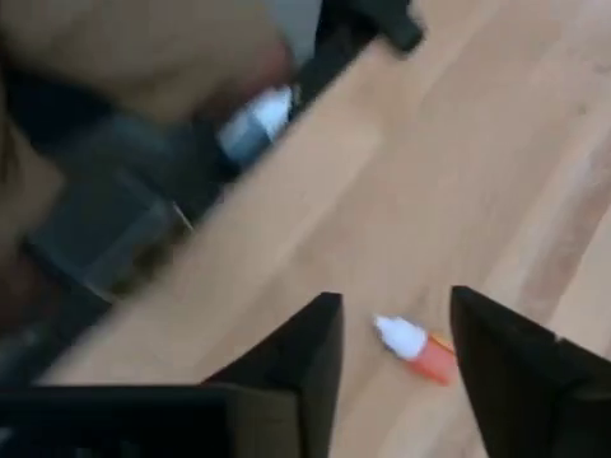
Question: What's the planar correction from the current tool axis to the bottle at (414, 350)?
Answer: right 0.6 in and down 2.7 in

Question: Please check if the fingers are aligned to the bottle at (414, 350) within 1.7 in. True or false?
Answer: false

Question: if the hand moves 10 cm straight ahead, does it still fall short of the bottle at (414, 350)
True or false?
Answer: false

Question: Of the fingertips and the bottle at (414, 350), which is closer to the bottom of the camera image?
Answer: the bottle at (414, 350)

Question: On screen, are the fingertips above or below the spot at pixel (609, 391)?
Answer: above

